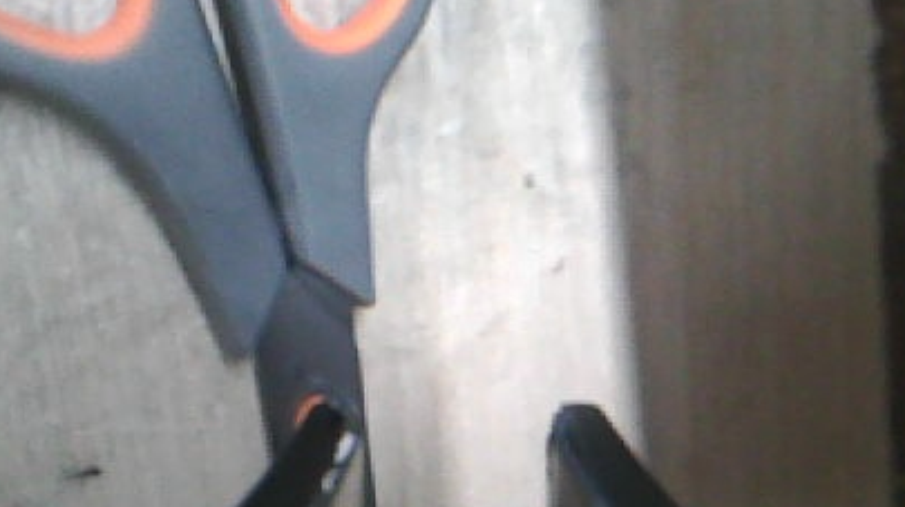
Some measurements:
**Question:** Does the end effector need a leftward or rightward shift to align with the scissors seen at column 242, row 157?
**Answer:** left

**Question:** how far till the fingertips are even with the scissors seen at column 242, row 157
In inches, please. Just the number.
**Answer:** 2.0

